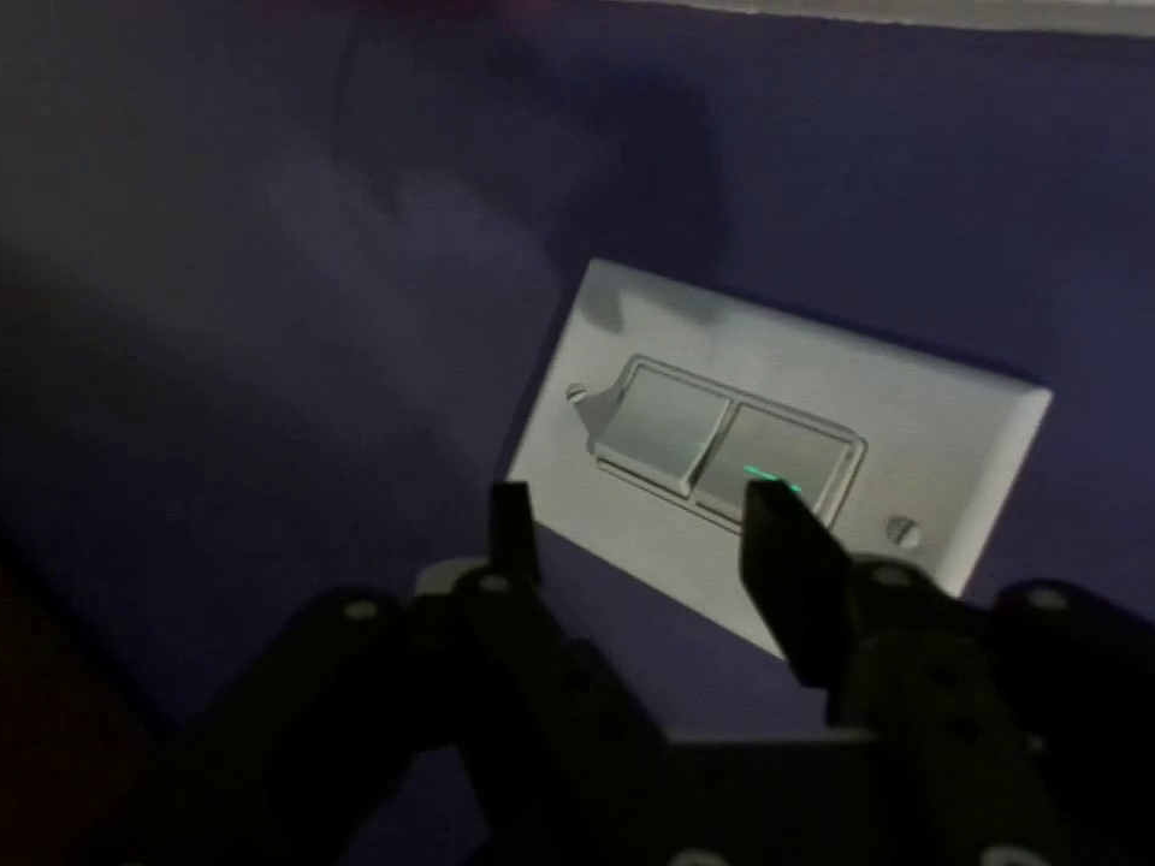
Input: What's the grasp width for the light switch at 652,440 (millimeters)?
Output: About 28 mm across.
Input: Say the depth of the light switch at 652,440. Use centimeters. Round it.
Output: Estimated at 24 cm.
